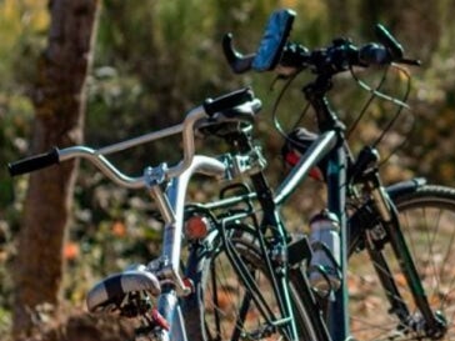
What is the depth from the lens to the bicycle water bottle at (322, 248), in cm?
1071.6
